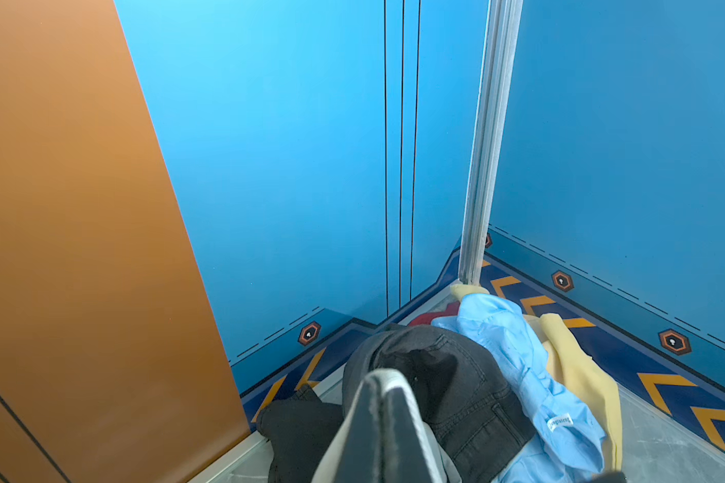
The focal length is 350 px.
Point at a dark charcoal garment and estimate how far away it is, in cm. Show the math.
Position in the image: (475, 417)
Opposite edges: (364, 342), (514, 455)
Size in the image = √((514 − 364)² + (455 − 342)²) = 188 px
True size ≈ 25.3 cm
Distance = focal length × true size ÷ size in the image = 350 × 25.3 ÷ 188 = 47.1 cm
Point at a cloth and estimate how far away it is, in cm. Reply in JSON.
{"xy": [571, 365], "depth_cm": 60.9}
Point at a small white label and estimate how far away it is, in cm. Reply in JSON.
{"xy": [564, 419], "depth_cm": 51.0}
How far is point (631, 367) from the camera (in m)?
0.680
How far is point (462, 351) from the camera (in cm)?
47.1
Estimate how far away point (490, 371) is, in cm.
50.4
